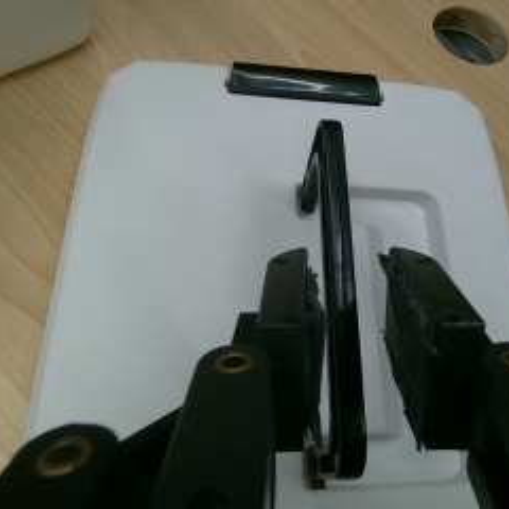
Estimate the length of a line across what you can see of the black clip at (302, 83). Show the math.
Real size ≈ 6.8 cm
Edges: (228, 77), (380, 91)
Size in the image = √((380 − 228)² + (91 − 77)²) = 153 px
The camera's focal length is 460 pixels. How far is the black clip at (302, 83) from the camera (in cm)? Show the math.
Distance = focal length × real size ÷ size in the image = 460 × 6.8 ÷ 153 = 20.4 cm
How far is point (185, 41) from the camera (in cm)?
24.2
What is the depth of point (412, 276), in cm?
9.0
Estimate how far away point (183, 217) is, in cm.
17.1
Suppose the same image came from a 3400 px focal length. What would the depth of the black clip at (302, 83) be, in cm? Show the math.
Distance = focal length × real size ÷ size in the image = 3400 × 6.8 ÷ 153 = 151.1 cm
